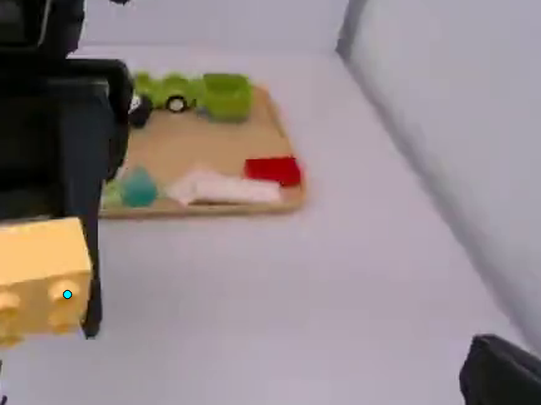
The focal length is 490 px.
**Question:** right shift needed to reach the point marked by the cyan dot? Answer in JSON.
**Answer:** {"estimate": false}

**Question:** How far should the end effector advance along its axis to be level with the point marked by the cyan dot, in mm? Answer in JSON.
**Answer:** {"estimate_mm": 32}

